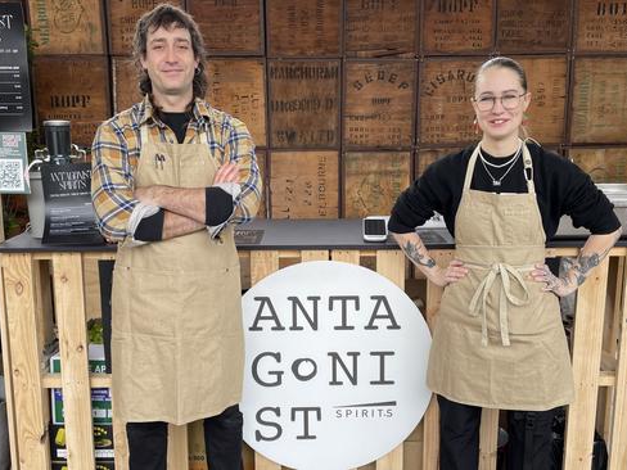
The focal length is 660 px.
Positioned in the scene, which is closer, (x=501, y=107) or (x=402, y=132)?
(x=501, y=107)

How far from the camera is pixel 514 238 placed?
2008 millimetres

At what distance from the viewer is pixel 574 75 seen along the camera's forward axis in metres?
4.14

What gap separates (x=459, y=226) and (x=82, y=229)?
1275 mm

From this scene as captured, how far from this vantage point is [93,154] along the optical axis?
2.01 metres

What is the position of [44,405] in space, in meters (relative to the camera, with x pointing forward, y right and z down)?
(2.44, -0.99, 0.62)

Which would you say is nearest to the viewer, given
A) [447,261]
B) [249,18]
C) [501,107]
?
[501,107]

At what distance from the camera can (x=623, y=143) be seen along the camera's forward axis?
13.9 feet

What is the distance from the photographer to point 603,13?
13.4ft

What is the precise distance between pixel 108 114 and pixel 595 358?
3170 millimetres

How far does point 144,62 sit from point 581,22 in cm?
310

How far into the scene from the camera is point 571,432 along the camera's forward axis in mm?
2435

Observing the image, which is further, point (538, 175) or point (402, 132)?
point (402, 132)

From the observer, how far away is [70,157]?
2.36m

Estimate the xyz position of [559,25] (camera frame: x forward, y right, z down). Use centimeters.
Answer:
(407, 152, -130)

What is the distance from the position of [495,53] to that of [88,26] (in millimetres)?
2512

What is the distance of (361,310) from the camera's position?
2390 millimetres

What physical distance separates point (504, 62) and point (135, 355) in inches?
55.9

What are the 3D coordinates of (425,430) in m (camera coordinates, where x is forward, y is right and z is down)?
(2.47, 0.42, 0.73)

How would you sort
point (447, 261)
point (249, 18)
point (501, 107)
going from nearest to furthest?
point (501, 107)
point (447, 261)
point (249, 18)

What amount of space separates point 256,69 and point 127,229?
242 cm

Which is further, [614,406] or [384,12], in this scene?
[384,12]

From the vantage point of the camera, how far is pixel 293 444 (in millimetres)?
2460
